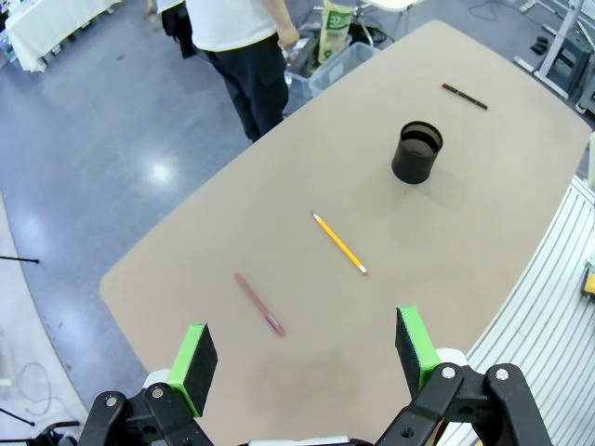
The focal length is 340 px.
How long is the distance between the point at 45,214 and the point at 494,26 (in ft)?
12.806

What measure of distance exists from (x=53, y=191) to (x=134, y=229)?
876 mm

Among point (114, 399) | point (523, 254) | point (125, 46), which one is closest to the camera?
point (114, 399)

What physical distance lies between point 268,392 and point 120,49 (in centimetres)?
317.9

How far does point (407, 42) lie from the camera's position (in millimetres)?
822

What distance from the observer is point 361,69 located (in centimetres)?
78.7

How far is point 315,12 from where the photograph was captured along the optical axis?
7.564 feet

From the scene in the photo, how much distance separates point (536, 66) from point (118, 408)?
3114 mm

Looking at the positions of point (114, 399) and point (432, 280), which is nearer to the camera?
point (114, 399)

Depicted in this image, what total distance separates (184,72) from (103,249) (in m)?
1.383

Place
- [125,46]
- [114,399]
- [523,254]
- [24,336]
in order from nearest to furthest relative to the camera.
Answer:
[114,399] → [523,254] → [24,336] → [125,46]

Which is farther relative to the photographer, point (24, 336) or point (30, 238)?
point (30, 238)

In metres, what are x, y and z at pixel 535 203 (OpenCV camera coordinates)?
(0.514, -0.064, 0.612)

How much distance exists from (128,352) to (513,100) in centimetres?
190.0

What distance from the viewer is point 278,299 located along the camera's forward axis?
23.16 inches

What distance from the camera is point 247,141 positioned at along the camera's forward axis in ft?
6.146

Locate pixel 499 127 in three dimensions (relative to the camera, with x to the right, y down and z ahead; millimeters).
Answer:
(483, -253, 692)

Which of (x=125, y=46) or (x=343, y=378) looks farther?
(x=125, y=46)

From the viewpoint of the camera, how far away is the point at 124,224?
1763 millimetres

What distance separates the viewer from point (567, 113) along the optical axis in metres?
0.699

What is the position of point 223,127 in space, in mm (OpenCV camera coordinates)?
(-465, -630, 1931)

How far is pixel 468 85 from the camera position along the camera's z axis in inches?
29.44

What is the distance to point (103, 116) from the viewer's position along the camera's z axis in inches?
83.59
